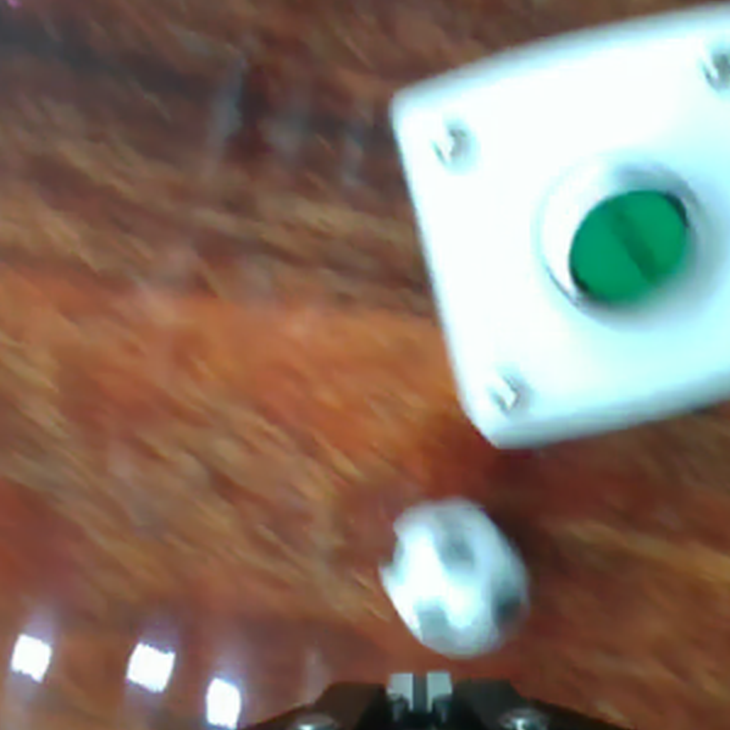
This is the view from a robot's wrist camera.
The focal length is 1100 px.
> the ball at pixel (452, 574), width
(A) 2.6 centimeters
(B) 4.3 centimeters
(B)
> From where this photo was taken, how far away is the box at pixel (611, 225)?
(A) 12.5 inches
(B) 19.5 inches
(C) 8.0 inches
(C)
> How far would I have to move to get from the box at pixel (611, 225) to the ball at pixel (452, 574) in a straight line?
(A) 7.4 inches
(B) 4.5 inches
(B)
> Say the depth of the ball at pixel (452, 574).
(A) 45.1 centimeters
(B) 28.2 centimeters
(B)
